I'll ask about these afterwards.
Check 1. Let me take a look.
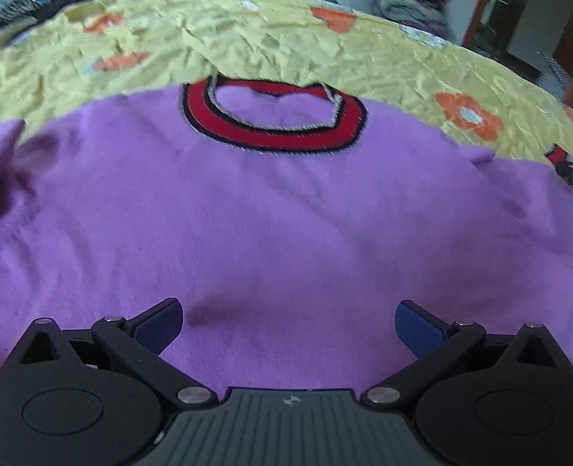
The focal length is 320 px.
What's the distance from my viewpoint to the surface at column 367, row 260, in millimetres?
About 190 mm
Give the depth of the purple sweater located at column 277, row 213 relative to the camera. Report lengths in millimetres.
About 203 mm
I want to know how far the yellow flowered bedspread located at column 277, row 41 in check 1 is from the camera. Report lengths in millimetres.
About 391 mm
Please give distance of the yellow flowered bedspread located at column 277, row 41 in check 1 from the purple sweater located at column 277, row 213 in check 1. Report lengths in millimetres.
About 315 mm
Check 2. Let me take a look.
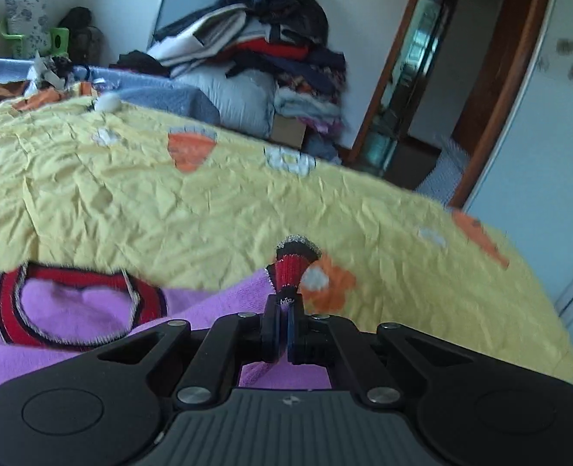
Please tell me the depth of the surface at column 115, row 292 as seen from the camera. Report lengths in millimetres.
About 251 mm
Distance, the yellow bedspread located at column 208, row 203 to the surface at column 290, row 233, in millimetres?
About 115 mm
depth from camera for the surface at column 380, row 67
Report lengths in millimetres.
About 2003 mm
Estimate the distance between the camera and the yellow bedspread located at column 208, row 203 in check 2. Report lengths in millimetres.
About 417 mm
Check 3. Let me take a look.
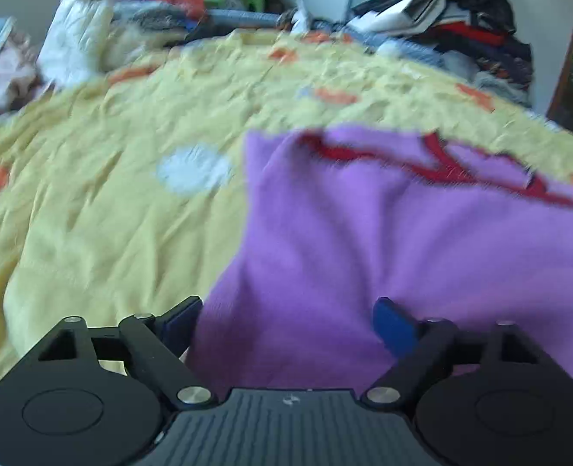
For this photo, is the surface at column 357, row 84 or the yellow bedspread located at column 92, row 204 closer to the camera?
The yellow bedspread located at column 92, row 204
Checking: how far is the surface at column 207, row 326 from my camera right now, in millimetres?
About 144 mm
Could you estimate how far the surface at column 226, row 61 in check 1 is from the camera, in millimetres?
About 329 mm
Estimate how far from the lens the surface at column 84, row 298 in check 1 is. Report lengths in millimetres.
About 154 mm
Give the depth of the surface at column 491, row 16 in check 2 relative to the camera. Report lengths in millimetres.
About 1897 mm
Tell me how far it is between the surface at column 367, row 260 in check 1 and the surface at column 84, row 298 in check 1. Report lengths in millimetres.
About 168 mm
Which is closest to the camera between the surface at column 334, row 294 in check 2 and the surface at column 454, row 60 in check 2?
The surface at column 334, row 294 in check 2
